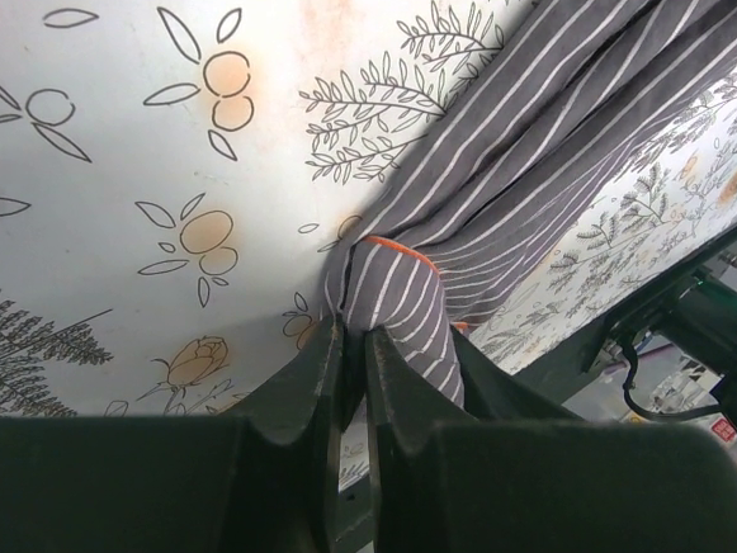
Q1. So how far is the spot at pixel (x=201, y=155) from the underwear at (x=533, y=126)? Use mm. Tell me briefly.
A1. About 100 mm, straight-line.

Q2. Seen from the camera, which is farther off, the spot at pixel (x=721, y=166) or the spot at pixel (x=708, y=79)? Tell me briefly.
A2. The spot at pixel (x=721, y=166) is more distant.

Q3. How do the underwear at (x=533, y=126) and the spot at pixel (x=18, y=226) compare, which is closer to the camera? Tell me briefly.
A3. That would be the spot at pixel (x=18, y=226).

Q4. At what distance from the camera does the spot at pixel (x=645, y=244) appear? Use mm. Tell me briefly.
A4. About 307 mm from the camera.

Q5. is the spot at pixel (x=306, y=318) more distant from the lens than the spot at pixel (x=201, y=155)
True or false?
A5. True

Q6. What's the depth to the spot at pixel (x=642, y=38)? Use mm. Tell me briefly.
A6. Estimated at 146 mm.

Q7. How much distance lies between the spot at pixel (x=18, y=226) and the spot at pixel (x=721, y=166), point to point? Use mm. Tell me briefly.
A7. ~354 mm

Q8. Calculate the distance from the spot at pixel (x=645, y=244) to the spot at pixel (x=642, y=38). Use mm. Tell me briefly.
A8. About 191 mm.

